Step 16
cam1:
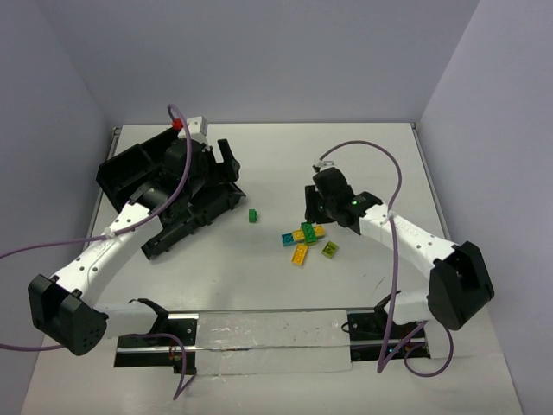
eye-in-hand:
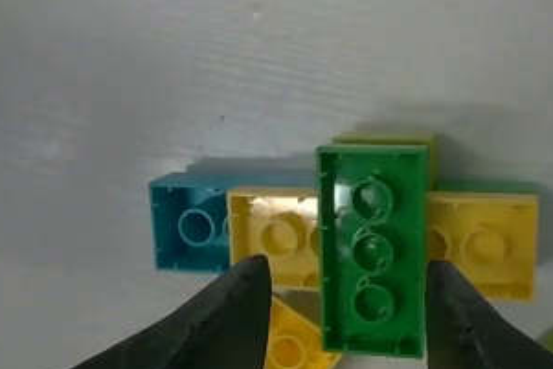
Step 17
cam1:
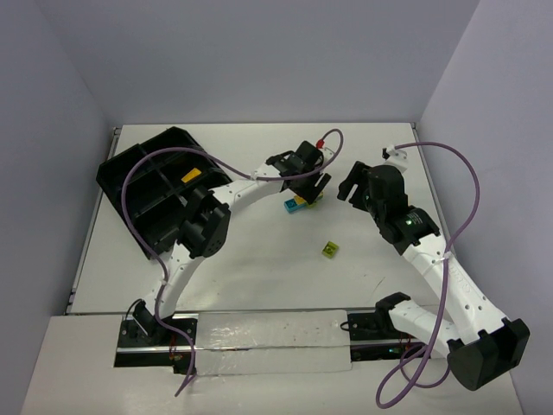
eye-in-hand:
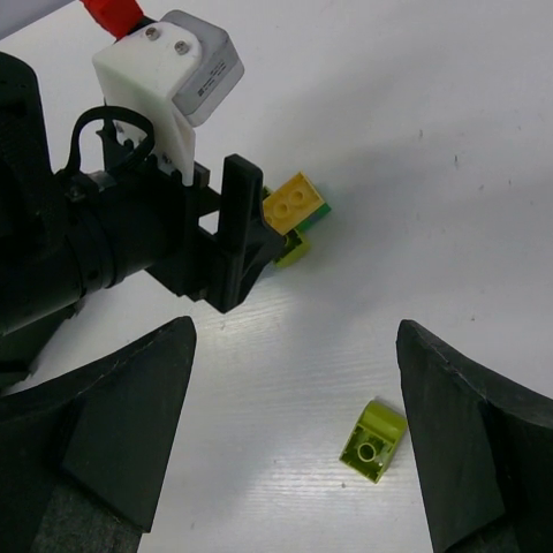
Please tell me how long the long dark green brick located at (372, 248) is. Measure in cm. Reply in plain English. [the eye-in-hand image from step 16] I'd guess 6.6 centimeters.
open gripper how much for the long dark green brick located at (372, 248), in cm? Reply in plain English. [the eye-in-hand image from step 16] Approximately 3.1 centimeters.
